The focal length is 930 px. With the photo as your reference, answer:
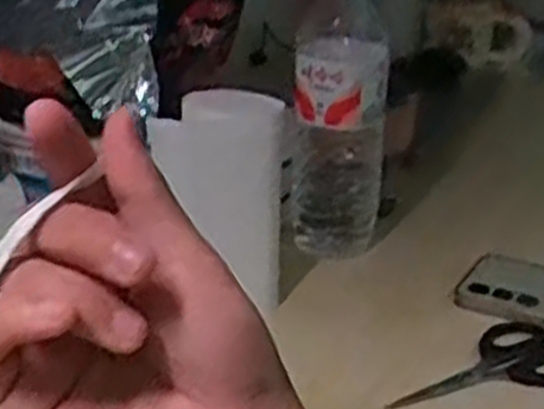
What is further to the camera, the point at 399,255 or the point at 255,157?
the point at 399,255

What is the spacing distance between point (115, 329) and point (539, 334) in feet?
1.319

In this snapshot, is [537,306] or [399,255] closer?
[537,306]

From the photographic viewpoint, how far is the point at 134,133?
290 millimetres

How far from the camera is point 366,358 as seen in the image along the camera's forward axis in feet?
1.951

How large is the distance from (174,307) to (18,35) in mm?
599

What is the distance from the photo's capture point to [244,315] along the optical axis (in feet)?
0.954

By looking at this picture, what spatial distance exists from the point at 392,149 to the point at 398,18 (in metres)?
0.546

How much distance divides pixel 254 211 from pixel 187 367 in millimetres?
327

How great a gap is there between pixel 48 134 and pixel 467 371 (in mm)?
376

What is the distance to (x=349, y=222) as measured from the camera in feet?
2.280

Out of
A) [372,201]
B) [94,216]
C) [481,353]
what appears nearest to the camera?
[94,216]

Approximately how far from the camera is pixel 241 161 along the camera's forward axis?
59.9cm

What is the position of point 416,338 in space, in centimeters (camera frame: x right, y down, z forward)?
(9.6, 8.9, 61.5)

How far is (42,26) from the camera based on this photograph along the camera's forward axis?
84.8 centimetres

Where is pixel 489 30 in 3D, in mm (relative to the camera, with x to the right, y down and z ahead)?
(321, -256, 1373)

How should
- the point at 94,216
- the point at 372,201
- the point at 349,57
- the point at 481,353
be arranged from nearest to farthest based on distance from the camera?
the point at 94,216 < the point at 481,353 < the point at 349,57 < the point at 372,201

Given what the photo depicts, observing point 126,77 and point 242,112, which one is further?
point 126,77

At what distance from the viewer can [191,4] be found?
78.3 cm

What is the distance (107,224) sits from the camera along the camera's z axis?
27.1 cm

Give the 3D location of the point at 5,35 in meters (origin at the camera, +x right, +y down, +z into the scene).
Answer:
(-0.227, -0.144, 0.798)

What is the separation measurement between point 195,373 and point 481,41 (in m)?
1.189

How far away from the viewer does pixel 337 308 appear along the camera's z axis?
0.635 metres
